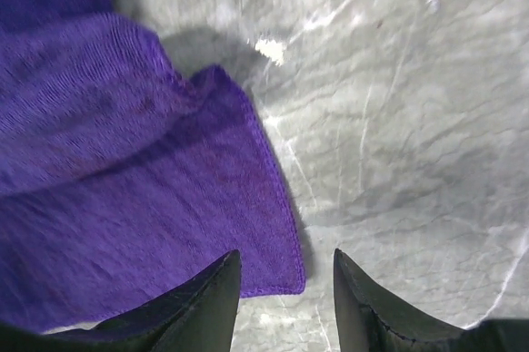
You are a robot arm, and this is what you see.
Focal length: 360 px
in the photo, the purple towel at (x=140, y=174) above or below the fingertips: above
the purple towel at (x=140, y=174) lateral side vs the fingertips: left
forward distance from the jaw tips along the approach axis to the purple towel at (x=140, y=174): 6 cm
